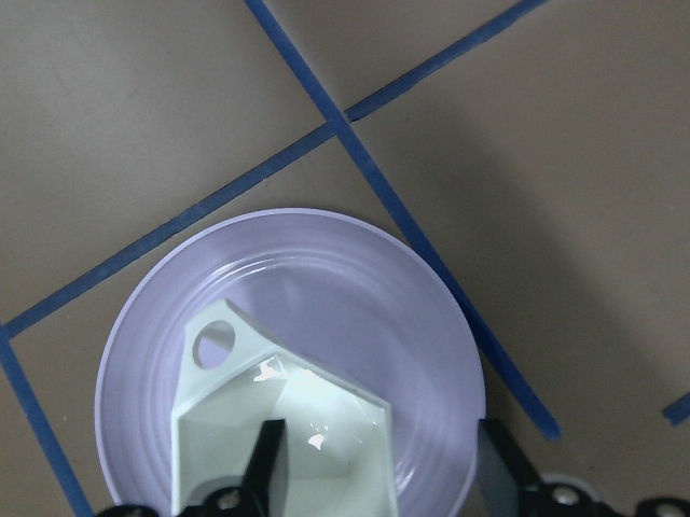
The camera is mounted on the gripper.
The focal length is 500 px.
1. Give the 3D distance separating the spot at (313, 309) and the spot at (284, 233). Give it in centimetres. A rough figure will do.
~5cm
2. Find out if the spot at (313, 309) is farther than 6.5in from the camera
yes
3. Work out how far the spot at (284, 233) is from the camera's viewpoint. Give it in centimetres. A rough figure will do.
~28cm
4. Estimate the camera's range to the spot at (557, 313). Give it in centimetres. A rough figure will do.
~28cm
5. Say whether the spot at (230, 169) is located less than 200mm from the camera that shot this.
no
